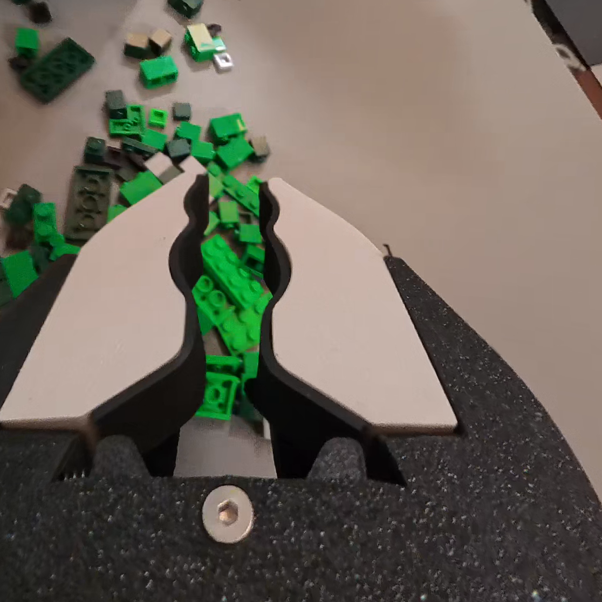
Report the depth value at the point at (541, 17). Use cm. 31.1 cm
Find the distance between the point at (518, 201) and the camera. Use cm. 26.3 cm
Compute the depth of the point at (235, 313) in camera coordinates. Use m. 0.184 m
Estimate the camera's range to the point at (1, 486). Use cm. 5.5 cm
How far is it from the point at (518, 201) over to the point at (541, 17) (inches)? 6.5 in
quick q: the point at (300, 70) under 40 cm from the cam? yes
